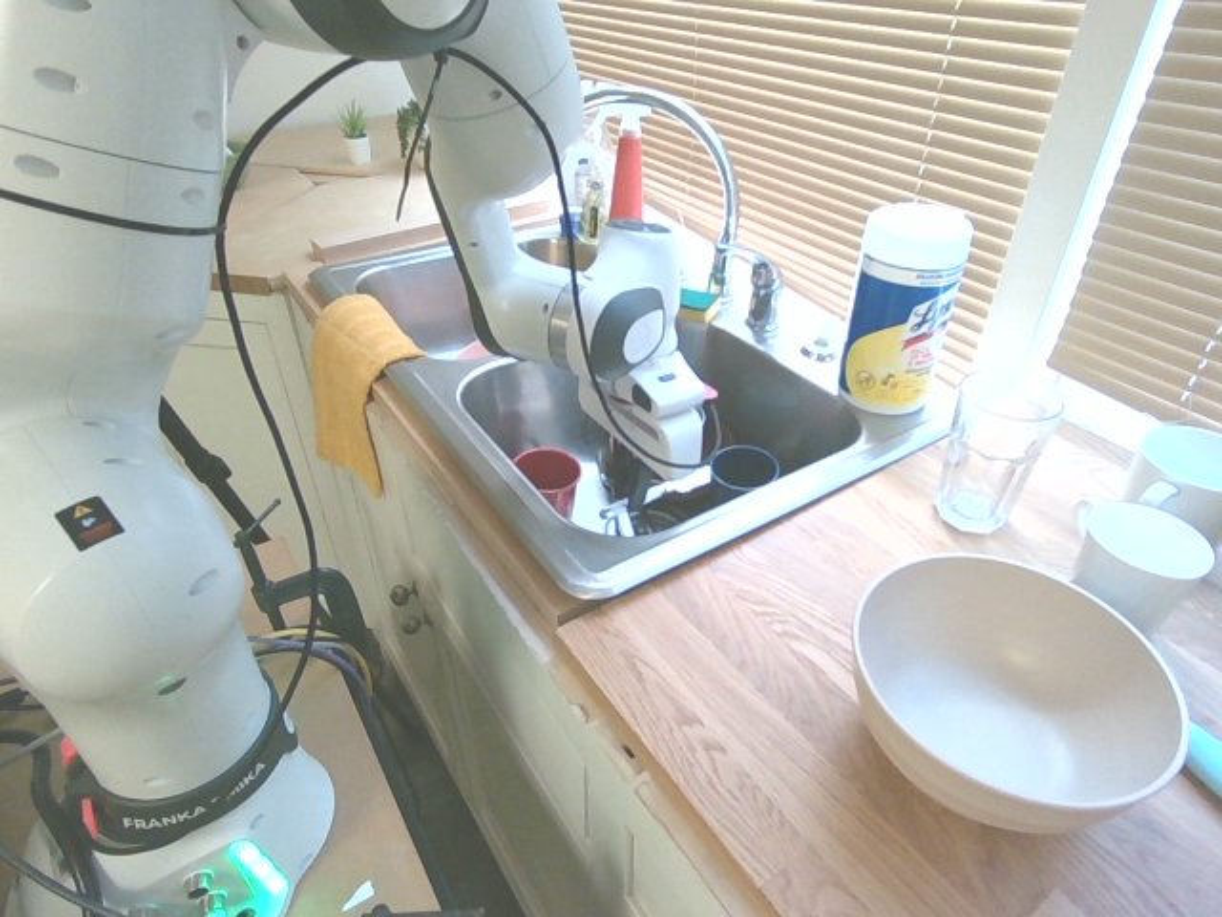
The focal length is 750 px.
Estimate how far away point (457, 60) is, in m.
0.443
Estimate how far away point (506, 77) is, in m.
0.456
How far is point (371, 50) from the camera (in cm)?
34.7
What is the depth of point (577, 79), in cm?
50.4
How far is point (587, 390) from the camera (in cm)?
90.2
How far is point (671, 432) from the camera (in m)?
0.763
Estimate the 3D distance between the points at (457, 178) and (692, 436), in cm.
35.1
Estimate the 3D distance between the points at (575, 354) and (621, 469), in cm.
25.2
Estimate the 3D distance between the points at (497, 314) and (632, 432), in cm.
21.3
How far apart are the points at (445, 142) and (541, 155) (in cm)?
6.6
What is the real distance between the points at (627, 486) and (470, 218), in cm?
39.3
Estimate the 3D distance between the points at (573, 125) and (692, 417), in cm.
33.9
